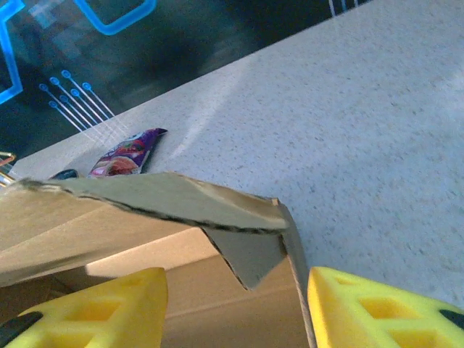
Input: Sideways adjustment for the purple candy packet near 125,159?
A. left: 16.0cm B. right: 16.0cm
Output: A.
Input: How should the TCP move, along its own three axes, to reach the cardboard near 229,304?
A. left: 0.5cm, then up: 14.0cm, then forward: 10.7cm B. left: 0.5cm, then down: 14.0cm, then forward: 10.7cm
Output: B.
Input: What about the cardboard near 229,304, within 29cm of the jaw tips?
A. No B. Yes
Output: B.
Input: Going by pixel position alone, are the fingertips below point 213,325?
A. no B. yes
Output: A.
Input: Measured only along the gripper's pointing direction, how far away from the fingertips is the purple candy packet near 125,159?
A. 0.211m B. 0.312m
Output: B.
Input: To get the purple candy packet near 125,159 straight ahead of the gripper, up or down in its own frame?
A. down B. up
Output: A.
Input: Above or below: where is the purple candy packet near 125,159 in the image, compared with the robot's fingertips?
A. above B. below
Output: A.
